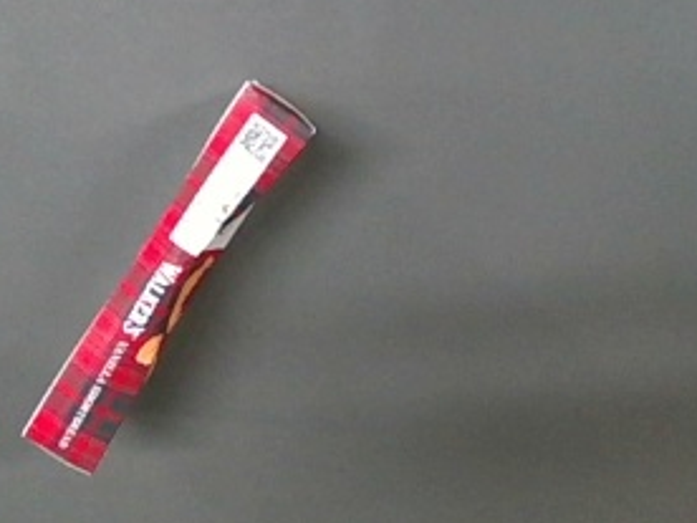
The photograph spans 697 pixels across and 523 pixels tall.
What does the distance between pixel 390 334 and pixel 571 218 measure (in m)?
0.12

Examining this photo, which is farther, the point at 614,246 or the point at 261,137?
the point at 614,246

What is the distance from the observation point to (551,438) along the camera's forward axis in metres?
0.60

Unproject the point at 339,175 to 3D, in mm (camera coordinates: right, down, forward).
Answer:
(-6, -49, 556)

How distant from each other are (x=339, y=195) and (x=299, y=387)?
11.6cm

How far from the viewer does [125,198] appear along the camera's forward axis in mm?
550

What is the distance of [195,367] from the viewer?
1.875 ft

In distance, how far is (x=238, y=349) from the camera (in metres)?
0.57

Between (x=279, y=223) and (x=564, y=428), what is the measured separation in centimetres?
21.1

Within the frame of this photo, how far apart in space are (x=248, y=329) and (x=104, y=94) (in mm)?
157

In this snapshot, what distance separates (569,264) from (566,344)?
1.91 inches

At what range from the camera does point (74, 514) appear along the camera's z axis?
22.96 inches

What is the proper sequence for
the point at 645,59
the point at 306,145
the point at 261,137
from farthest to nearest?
the point at 645,59, the point at 306,145, the point at 261,137

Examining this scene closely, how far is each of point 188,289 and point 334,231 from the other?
102 millimetres

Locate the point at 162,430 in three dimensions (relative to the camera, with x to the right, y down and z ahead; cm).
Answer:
(-11.1, 10.0, 57.7)

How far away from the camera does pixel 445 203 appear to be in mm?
564

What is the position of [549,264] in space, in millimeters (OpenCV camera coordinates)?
(115, 1, 576)

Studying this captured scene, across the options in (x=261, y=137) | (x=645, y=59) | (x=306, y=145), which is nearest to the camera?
(x=261, y=137)

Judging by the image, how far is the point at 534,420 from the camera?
59.5cm

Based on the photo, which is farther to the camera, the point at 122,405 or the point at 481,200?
the point at 481,200

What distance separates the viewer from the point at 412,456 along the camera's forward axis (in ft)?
1.95

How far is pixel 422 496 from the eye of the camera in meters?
0.60

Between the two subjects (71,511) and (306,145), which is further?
(71,511)
